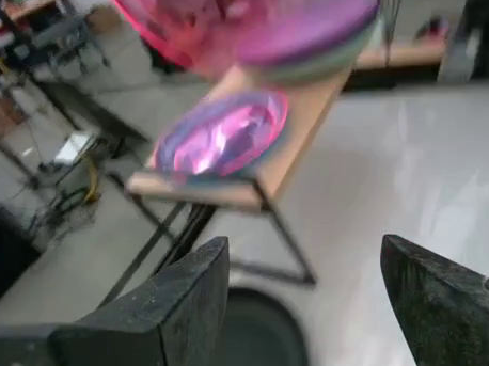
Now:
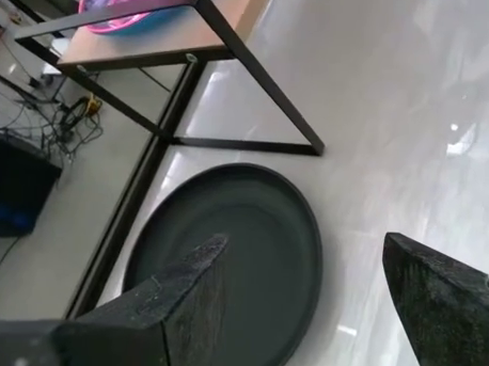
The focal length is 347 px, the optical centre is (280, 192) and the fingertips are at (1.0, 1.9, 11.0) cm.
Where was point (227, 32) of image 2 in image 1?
[270, 198]
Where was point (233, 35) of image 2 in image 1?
[272, 199]
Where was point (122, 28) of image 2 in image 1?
[186, 177]
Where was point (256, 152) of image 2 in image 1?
[255, 276]
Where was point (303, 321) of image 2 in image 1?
out of view
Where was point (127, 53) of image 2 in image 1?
[183, 193]
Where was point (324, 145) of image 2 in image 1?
[318, 278]
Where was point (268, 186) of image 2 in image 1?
[265, 308]
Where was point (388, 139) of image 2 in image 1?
[370, 277]
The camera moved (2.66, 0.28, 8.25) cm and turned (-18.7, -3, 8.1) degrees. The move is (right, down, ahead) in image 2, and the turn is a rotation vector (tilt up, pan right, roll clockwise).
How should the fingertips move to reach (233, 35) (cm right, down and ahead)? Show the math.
Same point in image 1: (272, 199)
Lens distortion: small
Corrected for the turn = (272, 199) rotated by (18.7, 3, -8.1) degrees = (283, 82)
Shift in x = 283 - 233 = 50 px
Pixels from centre = 283 - 280 = 3 px
Depth = (focal length × move right - pixels from centre × move ahead) / shift = (347 × 2.66 - 3 × 8.25) / 50 = (923.02 - 24.75) / 50 = 898.27 / 50 = 18.0 cm
Right of the camera = (x - centre x) × depth / focal length = (233 - 280) × 18.0 / 347 = -2.4 cm
Down from the camera = (y - centre y) × depth / focal length = (35 - 192) × 18.0 / 347 = -8.1 cm
From the fingertips = (right, down, depth) - fingertips = (-2.4, -8.1, 18.0) - (1.0, 1.9, 11.0) = (-3.4, -10.0, 7.0) cm
Is that point where the fingertips would close? no
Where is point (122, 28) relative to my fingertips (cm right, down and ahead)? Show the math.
Same point in image 1: (186, 177)
Lens distortion: small
Corrected for the turn = (186, 177) rotated by (18.7, 3, -8.1) degrees = (190, 72)
Shift in x = 190 - 122 = 68 px
Pixels from centre = 190 - 280 = -90 px
Depth = (focal length × move right - pixels from centre × move ahead) / shift = (347 × 2.66 - (-90) × 8.25) / 68 = (923.02 - (-742.5)) / 68 = 1665.52 / 68 = 24.5 cm
Right of the camera ≈ -11.2 cm
Down from the camera ≈ -11.7 cm
From the fingertips = (right, down, depth) - fingertips = (-11.2, -11.7, 24.5) - (1.0, 1.9, 11.0) = (-12.2, -13.6, 13.5) cm
Is that point where the fingertips would close? no
